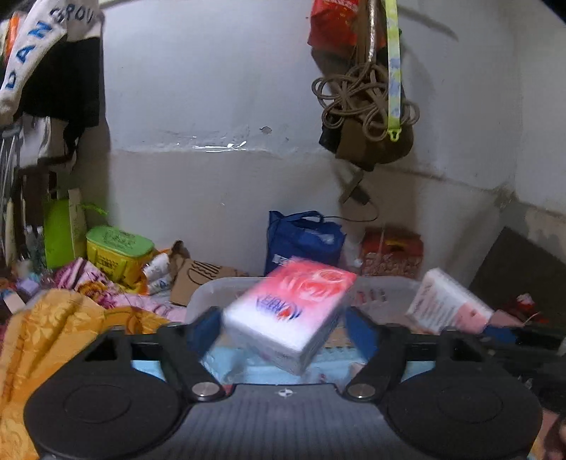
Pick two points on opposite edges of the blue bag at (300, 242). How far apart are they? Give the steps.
True size ≈ 25.2 cm
Edge pixels: (267, 242), (344, 242)
Size in the image = 344 − 267 = 77 px
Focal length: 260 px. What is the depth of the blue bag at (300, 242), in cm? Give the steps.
Distance = focal length × true size / size in the image = 260 × 25.2 / 77 = 85.1 cm
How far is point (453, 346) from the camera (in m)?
0.078
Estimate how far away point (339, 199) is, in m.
0.904
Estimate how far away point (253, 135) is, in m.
0.811
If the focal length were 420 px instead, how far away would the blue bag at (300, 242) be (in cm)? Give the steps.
Distance = focal length × true size / size in the image = 420 × 25.2 / 77 = 137.5 cm
